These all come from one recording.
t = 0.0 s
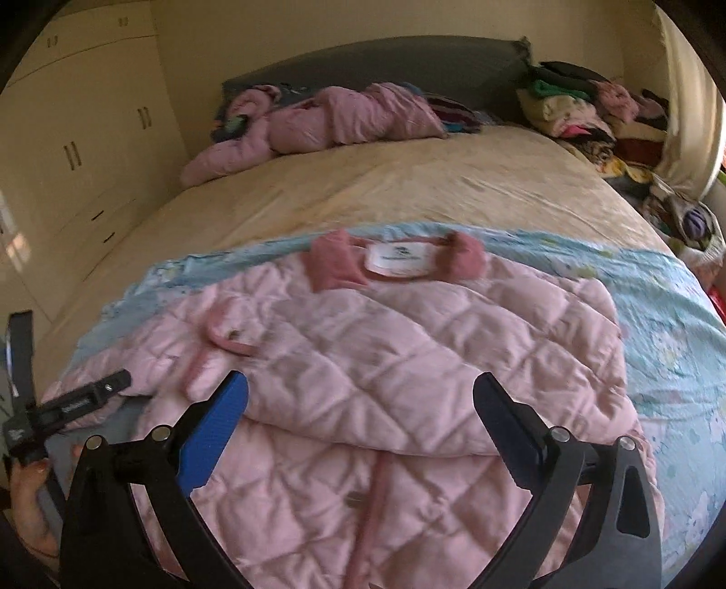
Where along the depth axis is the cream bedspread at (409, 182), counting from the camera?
65.6 centimetres
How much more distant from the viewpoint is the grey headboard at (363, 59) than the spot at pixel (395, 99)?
36.5 centimetres
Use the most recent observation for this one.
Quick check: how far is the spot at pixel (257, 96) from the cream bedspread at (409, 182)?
115.7 centimetres
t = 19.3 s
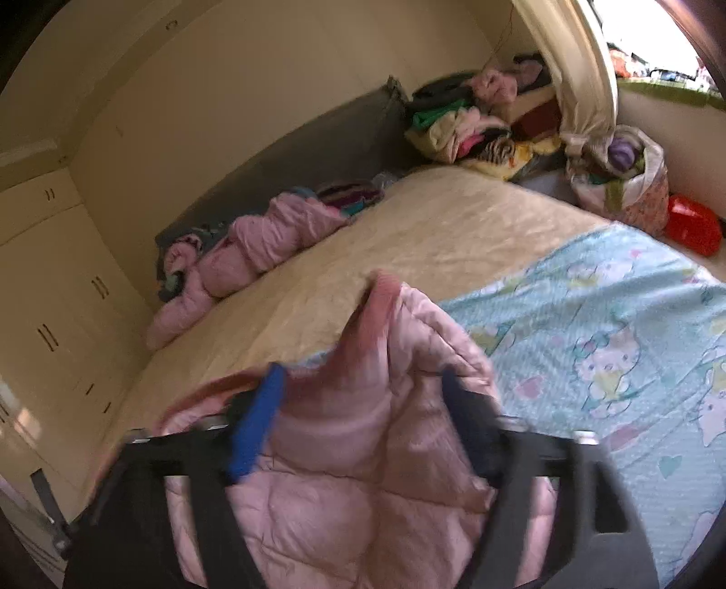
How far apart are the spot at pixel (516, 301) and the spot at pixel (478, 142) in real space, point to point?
113.4 centimetres
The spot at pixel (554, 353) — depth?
26.0 centimetres
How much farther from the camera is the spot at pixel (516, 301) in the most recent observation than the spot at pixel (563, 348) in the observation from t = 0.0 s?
14.9 centimetres
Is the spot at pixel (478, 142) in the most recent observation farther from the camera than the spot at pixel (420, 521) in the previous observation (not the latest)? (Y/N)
Y
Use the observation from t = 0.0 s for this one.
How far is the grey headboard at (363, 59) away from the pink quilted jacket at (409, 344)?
188.0 centimetres
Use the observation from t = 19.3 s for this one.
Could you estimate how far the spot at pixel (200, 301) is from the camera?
127.6 centimetres
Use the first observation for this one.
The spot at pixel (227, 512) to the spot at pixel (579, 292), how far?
40.0 centimetres
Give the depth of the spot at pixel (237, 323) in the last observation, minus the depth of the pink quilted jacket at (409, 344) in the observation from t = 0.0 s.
68.8 centimetres
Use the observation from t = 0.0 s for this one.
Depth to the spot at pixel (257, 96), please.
113.5 centimetres
